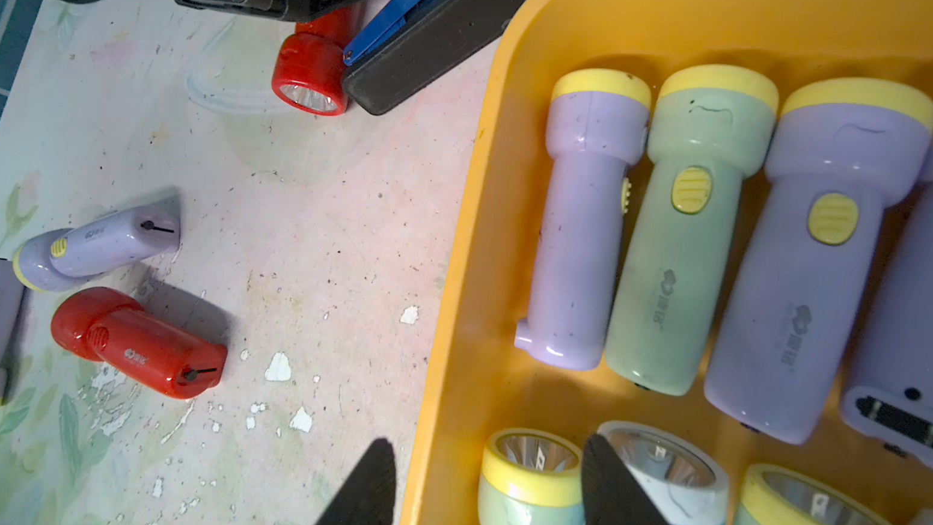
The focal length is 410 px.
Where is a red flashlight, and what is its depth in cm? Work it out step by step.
Location: (101, 325)
Edges: (59, 306), (220, 378)
Apparent span = √((220 − 59)² + (378 − 306)²) = 176 px
Physical span ≈ 12.5 cm
Distance from the camera = focal length × physical span ÷ apparent span = 410 × 12.5 ÷ 176 = 29.1 cm
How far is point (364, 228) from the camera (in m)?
0.27
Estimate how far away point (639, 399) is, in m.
0.19
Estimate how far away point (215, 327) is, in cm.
29.3
